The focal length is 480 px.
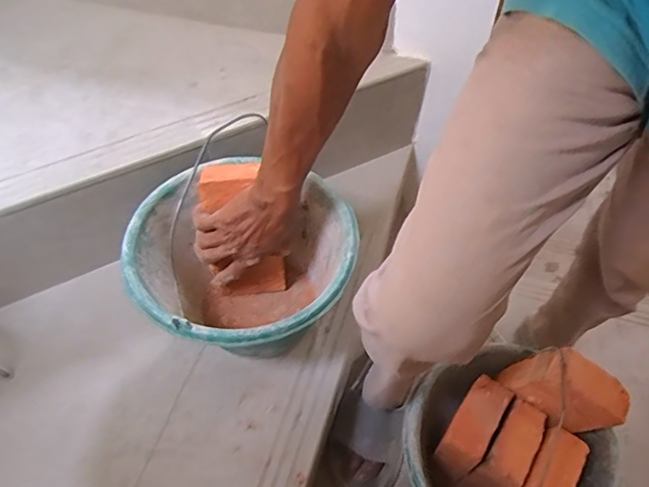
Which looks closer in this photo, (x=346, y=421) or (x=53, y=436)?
(x=53, y=436)

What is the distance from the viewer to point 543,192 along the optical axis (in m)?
0.36

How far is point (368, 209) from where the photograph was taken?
809 mm

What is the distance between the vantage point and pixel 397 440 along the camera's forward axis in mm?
716

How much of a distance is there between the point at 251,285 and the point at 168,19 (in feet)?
1.53

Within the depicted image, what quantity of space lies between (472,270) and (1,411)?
626 mm

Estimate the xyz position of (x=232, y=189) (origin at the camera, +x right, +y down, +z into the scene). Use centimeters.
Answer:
(-11.3, -6.5, 60.6)

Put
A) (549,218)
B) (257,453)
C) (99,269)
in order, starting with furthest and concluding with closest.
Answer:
(99,269)
(257,453)
(549,218)

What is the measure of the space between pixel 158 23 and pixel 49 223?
1.258 ft

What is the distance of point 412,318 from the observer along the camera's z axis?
14.71 inches

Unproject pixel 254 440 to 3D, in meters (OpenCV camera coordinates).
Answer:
(-0.089, 0.253, 0.610)

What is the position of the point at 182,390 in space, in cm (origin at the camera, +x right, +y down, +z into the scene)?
(-19.0, 19.9, 65.1)

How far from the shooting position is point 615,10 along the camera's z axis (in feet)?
1.11

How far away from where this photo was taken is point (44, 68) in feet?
2.56

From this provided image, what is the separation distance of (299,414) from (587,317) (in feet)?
1.67

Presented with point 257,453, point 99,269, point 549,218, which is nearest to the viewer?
point 549,218

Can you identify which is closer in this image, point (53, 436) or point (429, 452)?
point (53, 436)

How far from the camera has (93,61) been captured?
0.78 metres

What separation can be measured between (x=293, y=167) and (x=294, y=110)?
7.8 cm

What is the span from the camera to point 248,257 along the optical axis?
2.005 feet

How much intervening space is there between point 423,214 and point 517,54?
13.5 centimetres

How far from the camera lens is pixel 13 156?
0.67 metres
